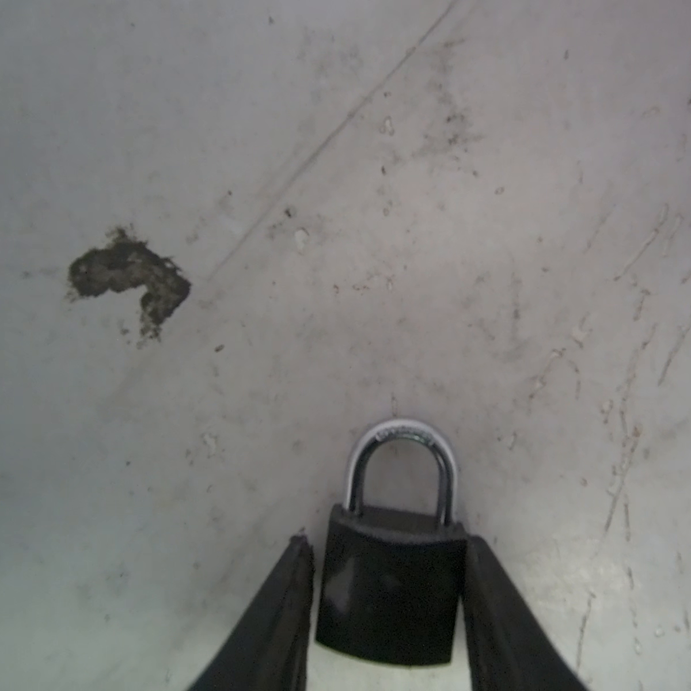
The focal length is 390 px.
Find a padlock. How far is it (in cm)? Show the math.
Pixel: (395, 555)
Opposite edges: (327, 533), (465, 550)
Span in pixels = √((465 - 327)² + (550 - 533)²) = 139 px
Real span ≈ 3.2 cm
Depth = focal length · real span / span in pixels = 390 · 3.2 / 139 = 9.0 cm
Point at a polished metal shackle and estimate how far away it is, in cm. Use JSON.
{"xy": [398, 428], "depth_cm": 9.7}
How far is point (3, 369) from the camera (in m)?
0.102
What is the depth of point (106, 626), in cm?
10.3
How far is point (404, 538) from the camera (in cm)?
8.7
